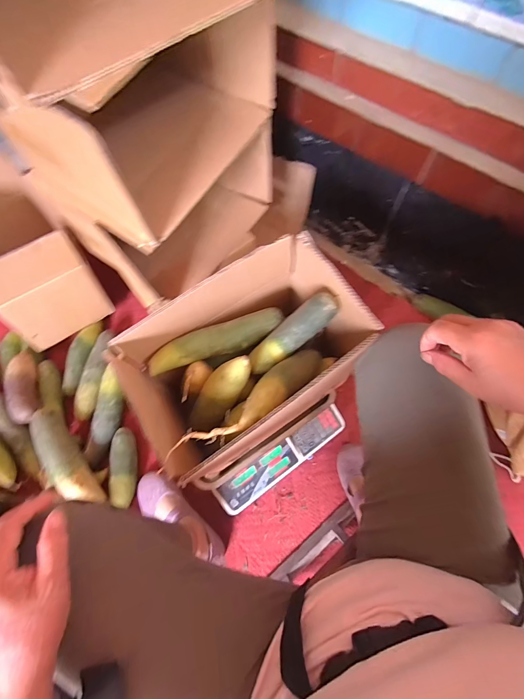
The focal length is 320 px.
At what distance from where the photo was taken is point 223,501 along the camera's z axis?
2.233 ft

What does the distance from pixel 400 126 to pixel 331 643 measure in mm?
772

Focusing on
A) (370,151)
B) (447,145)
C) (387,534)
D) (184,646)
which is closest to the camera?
(184,646)

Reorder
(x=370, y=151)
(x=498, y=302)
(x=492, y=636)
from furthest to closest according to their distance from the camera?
(x=498, y=302)
(x=370, y=151)
(x=492, y=636)

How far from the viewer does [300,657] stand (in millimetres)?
287

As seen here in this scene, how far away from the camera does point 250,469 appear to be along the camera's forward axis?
0.694 m

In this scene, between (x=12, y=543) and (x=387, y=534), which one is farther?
(x=387, y=534)

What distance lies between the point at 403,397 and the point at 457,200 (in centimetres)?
46.7

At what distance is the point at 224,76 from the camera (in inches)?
21.91

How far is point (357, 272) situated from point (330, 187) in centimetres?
25.0

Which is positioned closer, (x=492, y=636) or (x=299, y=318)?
(x=492, y=636)

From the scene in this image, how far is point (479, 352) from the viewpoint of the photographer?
282 mm

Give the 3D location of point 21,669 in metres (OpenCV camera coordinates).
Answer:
(-0.171, 0.227, 0.230)

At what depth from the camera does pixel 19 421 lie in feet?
2.290

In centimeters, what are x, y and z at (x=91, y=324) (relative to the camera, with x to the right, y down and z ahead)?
(-44.8, -6.7, 85.4)

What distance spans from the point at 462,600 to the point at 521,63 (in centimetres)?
71.0

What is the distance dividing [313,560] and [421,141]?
2.757 feet

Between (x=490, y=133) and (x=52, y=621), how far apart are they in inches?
32.21

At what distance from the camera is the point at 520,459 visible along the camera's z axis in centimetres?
72.5

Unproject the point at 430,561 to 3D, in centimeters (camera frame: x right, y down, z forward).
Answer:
(18.5, 23.2, 35.5)

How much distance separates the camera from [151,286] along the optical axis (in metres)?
0.684

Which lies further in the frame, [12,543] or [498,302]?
[498,302]

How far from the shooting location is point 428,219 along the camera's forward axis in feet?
2.637
